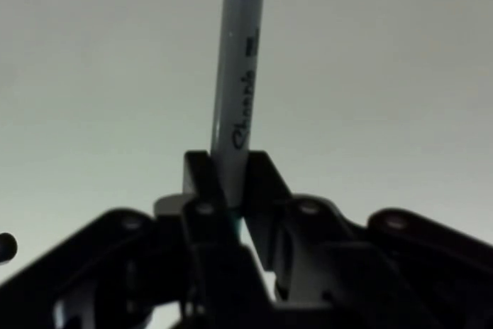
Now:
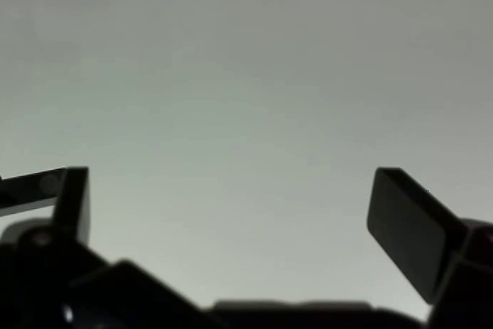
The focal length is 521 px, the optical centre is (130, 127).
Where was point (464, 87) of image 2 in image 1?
[373, 114]
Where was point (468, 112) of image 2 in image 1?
[376, 137]
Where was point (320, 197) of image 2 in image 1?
hidden
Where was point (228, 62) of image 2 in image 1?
[161, 89]
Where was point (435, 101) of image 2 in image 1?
[349, 127]
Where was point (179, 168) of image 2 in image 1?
[114, 189]
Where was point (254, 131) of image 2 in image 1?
hidden
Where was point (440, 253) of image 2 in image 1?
on the gripper
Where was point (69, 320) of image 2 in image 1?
on the gripper
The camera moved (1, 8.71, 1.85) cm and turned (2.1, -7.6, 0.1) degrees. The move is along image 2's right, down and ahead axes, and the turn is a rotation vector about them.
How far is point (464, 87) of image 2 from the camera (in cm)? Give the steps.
In image 1: (373, 114)
Lens distortion: small
With the camera's turn undone = (373, 114) rotated by (-2.1, 7.6, -0.1) degrees = (463, 132)
Disparity in y = 132 − 87 = 45 px
Pixels from centre = 132 − 127 = 5 px
Depth = (focal length × move down − pixels from centre × move ahead) ÷ disparity = (521 × 8.71 − 5 × 1.85) ÷ 45 = (4537.91 − 9.25) ÷ 45 = 4528.66 ÷ 45 = 100.6 cm
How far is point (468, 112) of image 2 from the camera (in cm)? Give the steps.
In image 1: (376, 137)
Lens distortion: small
With the camera's turn undone = (376, 137) rotated by (-2.1, 7.6, -0.1) degrees = (467, 157)
Disparity in y = 157 − 112 = 45 px
Pixels from centre = 157 − 127 = 30 px
Depth = (focal length × move down − pixels from centre × move ahead) ÷ disparity = (521 × 8.71 − 30 × 1.85) ÷ 45 = (4537.91 − 55.5) ÷ 45 = 4482.41 ÷ 45 = 99.6 cm
